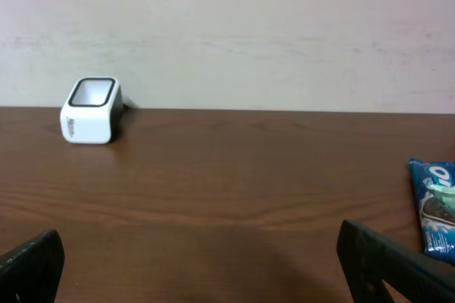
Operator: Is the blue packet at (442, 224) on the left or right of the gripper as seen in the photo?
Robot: right
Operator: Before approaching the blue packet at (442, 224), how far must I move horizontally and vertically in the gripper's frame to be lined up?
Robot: right 0.266 meters and down 0.122 meters
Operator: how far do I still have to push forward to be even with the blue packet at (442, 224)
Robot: 0.162 meters
